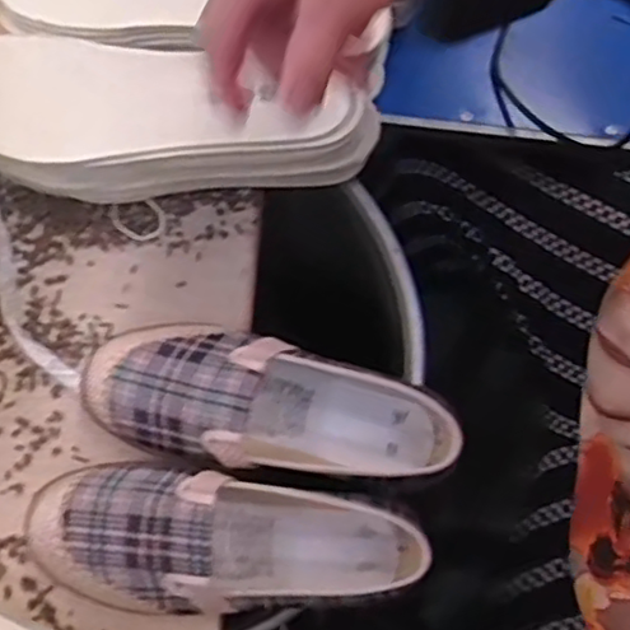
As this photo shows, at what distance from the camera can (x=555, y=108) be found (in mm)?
600

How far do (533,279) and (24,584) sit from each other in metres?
0.442

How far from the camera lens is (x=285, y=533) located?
0.494m

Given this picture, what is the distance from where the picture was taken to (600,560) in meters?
0.376

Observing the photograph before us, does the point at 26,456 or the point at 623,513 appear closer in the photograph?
the point at 623,513

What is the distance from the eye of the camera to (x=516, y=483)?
890mm

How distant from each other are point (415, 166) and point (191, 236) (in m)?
0.261

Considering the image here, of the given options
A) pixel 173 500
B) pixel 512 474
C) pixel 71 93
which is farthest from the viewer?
pixel 512 474

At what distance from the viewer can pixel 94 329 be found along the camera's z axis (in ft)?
1.734

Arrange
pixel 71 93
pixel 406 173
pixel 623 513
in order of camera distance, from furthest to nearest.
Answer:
1. pixel 406 173
2. pixel 71 93
3. pixel 623 513

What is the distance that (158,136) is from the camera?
473mm

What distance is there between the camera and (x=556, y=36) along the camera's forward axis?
56.1cm

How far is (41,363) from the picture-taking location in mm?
513

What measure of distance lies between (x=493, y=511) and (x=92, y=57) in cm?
72.5

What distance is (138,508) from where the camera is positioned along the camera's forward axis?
0.443m

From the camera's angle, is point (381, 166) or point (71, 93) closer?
point (71, 93)

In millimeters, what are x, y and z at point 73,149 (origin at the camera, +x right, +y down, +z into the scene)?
(-149, -102, 474)

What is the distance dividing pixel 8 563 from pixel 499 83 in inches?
19.04

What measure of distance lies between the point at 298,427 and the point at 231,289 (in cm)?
10.8

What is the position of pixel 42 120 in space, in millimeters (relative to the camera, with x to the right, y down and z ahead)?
(-171, -122, 481)

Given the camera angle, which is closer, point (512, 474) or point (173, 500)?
point (173, 500)

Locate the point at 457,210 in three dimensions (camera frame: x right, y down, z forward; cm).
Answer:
(12.6, -9.3, 69.5)

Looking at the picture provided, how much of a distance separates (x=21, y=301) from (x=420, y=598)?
75.1 cm
